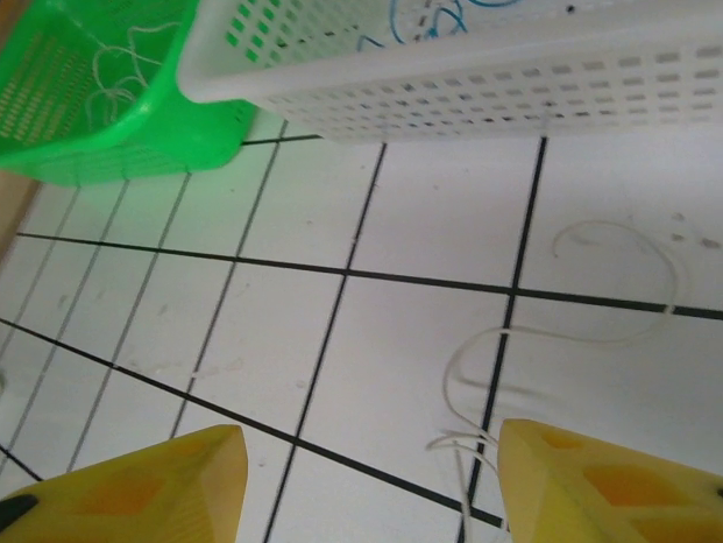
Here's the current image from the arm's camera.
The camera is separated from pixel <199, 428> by twenty-nine centimetres.
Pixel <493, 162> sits twenty-five centimetres from the camera.
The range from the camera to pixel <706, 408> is seventeen centimetres.
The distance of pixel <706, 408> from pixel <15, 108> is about sixty-six centimetres.
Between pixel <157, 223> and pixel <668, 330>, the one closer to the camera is pixel <668, 330>.
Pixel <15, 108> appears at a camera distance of fifty-one centimetres.
